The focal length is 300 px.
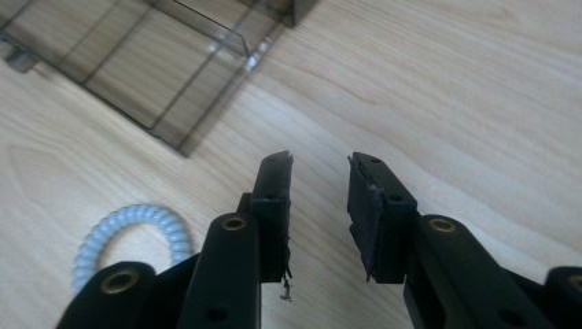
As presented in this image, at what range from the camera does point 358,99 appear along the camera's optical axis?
0.528 ft

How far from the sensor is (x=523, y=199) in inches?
5.60

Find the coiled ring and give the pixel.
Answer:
[129,237]

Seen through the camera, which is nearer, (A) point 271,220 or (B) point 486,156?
(A) point 271,220

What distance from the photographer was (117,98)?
0.164m

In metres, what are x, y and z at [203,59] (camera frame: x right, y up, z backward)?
(-0.050, 0.060, -0.171)

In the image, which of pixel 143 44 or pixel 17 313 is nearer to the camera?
pixel 17 313

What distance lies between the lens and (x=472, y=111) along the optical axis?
6.19 inches

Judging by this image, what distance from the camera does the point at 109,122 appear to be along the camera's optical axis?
0.160m

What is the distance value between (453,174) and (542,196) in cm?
4.2

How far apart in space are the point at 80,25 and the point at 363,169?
19.4cm

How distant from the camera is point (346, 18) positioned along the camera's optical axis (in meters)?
0.177

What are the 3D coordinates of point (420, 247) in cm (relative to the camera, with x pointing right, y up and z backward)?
(3.0, -1.9, -6.8)

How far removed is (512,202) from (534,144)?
0.113 ft

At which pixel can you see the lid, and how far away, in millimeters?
(139, 62), 171 millimeters

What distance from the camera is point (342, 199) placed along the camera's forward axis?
0.474 ft

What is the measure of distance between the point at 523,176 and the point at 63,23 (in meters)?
0.271

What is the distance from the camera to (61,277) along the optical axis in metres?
0.136

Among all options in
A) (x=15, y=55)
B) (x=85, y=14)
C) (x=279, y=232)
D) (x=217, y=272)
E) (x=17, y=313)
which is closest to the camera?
(x=217, y=272)
